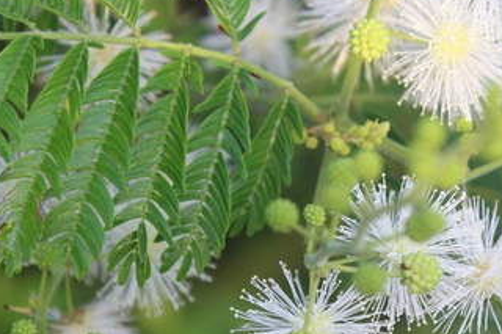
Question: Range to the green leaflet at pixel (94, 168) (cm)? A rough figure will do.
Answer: 10 cm.

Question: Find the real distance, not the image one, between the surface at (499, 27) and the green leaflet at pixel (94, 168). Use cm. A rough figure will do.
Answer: 5 cm.

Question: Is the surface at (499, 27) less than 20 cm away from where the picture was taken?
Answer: Yep.

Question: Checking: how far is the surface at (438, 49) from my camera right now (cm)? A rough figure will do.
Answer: 11 cm.

